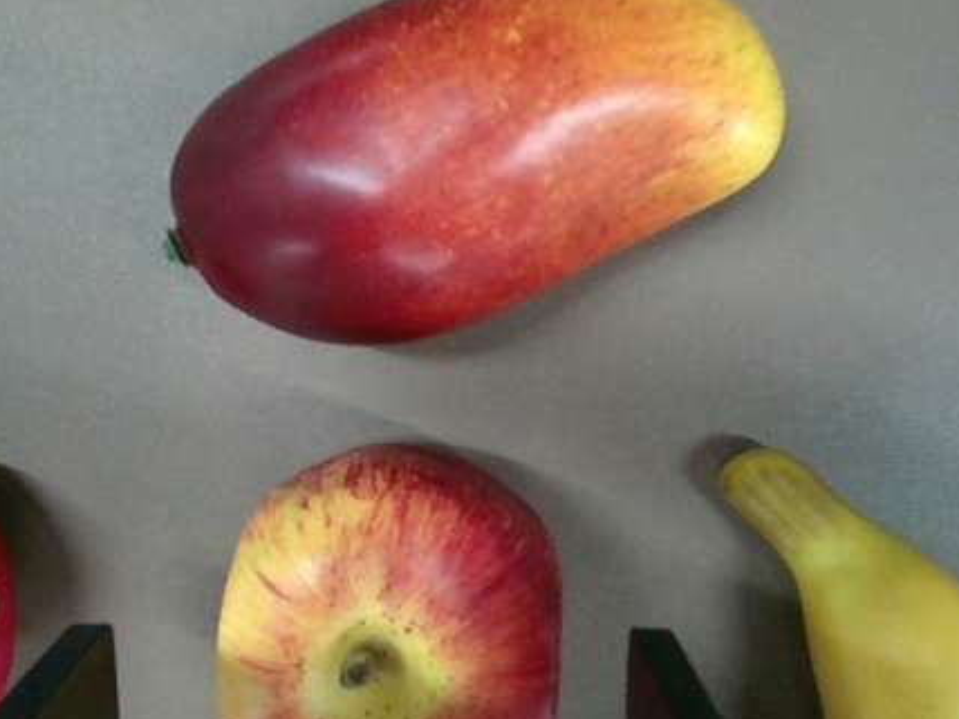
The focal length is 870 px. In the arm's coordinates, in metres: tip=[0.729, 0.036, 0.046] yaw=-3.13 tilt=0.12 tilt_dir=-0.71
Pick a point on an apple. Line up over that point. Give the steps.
Apple: at (386, 639)
Where the gripper would land: (371, 676)
Error right in the image ≈ 0.005 m
Error up in the image ≈ 0.012 m
Image right, in the arm's axes = (cos(yaw), sin(yaw)) = (cos(-3.13), sin(-3.13)) = (-1.000, -0.012)
Image up, in the arm's axes = (-sin(yaw), cos(yaw)) = (0.012, -1.000)
Move = error right × image right + error up × image up = 0.005 × (-1.000, -0.012) + 0.012 × (0.012, -1.000) = (-0.005, -0.012) m
New position = tip + move = (0.729, 0.036) + (-0.005, -0.012) = (0.724, 0.024) m
Length of the move = √((-0.005)² + (-0.012)²) = 0.013 m
Lined up already (within 0.02 m)? 0.013 < 0.02, so yes
